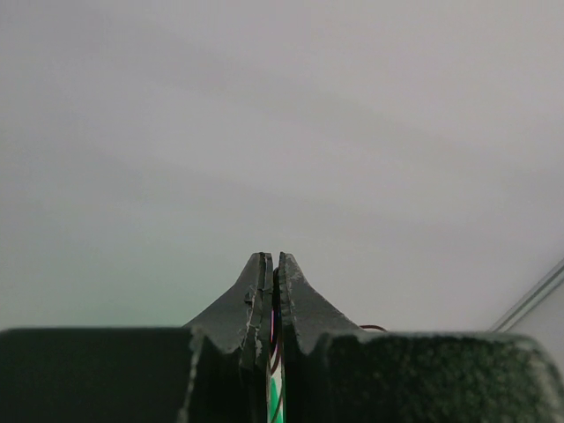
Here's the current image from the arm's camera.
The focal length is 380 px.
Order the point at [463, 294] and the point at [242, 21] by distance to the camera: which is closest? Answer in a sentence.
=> The nearer to the camera, of the point at [463, 294] and the point at [242, 21], is the point at [242, 21].
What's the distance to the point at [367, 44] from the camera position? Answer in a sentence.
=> The camera sees the point at [367, 44] at a depth of 0.460m.
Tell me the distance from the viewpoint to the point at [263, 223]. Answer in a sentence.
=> The camera sees the point at [263, 223] at a depth of 0.591m.
